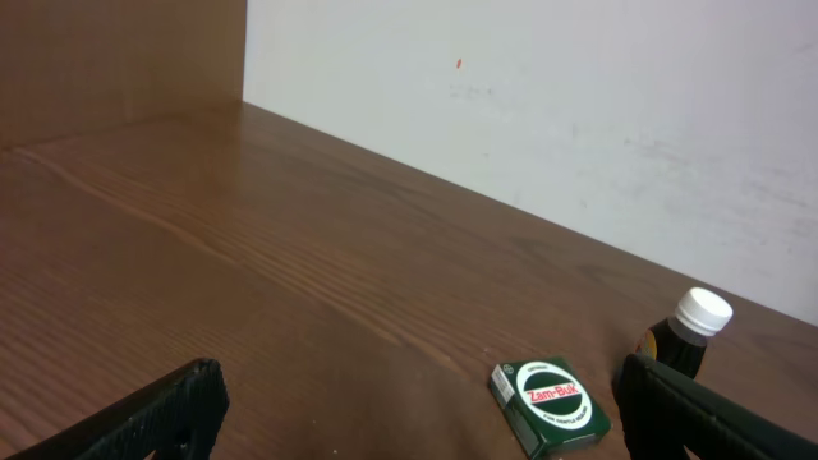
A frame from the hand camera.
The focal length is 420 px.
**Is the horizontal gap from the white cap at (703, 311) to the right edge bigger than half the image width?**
no

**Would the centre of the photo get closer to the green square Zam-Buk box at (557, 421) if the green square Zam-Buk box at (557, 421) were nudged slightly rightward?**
no

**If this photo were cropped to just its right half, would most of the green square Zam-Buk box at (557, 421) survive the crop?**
yes

